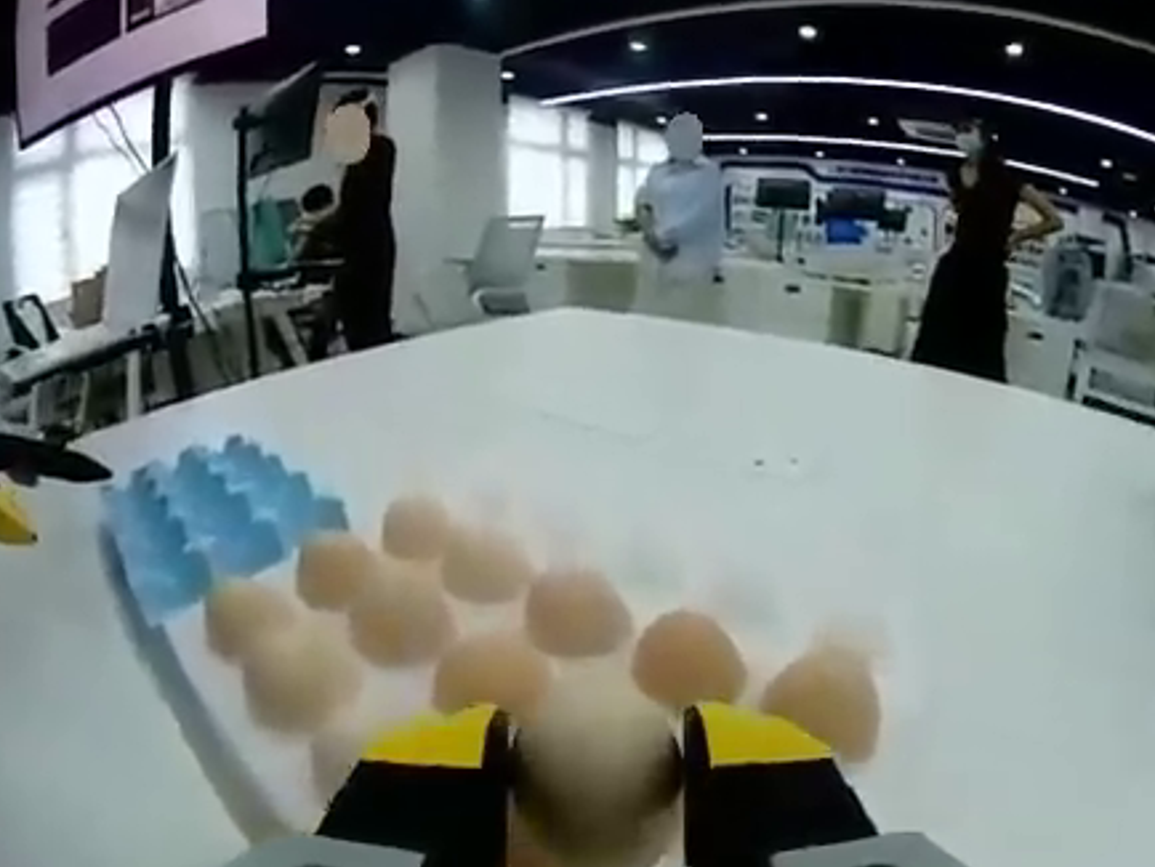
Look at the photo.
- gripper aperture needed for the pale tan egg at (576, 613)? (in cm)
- about 4.2 cm
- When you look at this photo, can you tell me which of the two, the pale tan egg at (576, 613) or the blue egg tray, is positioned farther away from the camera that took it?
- the blue egg tray
